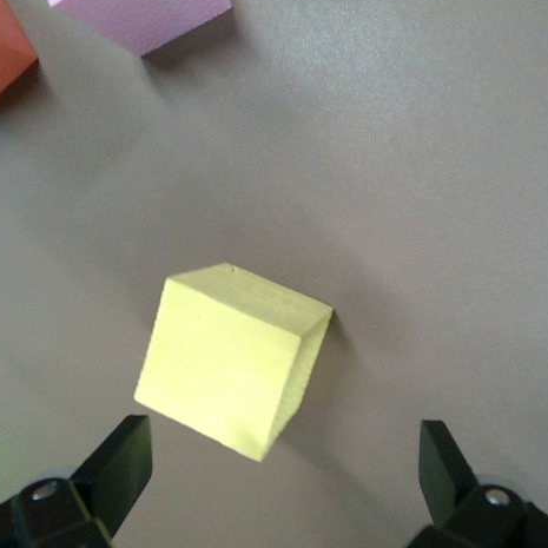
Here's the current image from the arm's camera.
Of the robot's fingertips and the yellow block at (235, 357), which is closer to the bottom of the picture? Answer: the robot's fingertips
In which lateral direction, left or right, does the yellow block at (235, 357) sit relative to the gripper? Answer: left
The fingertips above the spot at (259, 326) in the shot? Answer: no
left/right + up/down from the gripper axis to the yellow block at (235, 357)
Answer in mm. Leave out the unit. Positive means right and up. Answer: -22, 25
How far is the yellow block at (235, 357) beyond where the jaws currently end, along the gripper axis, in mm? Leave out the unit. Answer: 24
